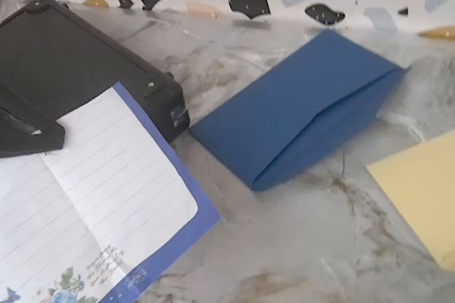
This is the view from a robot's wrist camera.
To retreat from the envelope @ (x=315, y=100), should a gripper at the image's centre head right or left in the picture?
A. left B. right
A

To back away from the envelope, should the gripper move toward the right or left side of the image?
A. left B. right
A

